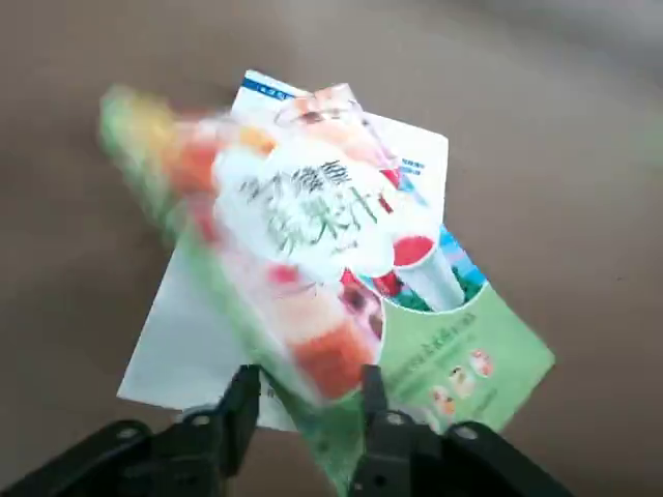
Query: Are my fingertips within 90 mm of the book at pixel column 332, row 363? Reply YES or NO.
Result: YES
